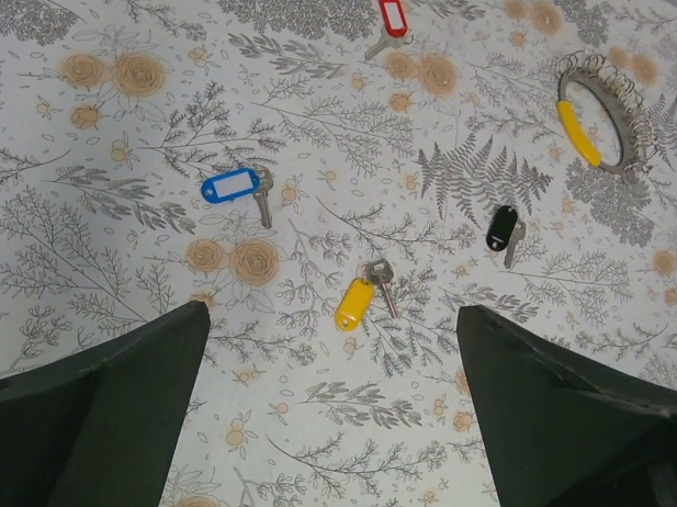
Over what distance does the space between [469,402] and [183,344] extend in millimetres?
325

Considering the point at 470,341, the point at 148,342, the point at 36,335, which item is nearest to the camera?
the point at 148,342

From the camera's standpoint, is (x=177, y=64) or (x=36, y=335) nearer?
(x=36, y=335)

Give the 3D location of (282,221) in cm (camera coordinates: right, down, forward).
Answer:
(-4.7, -2.7, 36.5)

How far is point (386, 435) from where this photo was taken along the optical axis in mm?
360

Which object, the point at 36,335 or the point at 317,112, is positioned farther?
the point at 317,112

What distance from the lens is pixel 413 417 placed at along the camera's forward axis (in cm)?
36.8

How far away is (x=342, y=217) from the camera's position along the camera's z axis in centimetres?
38.0

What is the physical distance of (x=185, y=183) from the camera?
0.348 meters

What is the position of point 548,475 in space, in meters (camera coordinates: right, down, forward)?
(0.044, 0.047, 0.088)

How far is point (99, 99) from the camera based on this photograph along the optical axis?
0.340 metres

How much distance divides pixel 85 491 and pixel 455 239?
1.212 feet

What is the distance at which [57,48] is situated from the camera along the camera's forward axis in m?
0.338

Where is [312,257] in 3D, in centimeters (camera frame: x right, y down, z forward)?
(-2.2, 0.3, 36.7)

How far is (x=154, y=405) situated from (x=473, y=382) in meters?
0.097

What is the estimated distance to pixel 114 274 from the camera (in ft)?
1.060

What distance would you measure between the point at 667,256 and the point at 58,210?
1.998 feet

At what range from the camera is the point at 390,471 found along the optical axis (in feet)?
1.167

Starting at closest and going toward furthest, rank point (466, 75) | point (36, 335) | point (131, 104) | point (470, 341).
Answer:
point (470, 341), point (36, 335), point (131, 104), point (466, 75)

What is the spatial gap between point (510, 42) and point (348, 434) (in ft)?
1.435

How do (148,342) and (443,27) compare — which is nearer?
(148,342)

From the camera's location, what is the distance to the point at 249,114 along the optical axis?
1.220 feet

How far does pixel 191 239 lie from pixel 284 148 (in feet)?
0.368
